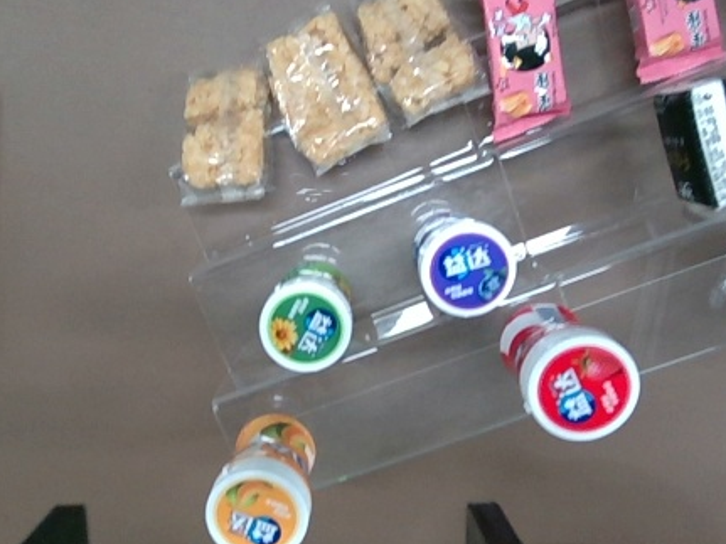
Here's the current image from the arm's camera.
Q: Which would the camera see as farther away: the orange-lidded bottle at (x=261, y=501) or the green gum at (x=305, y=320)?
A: The green gum
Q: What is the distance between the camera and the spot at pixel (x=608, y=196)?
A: About 0.538 meters
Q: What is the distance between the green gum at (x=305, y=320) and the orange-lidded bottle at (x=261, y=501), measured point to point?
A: About 0.105 meters
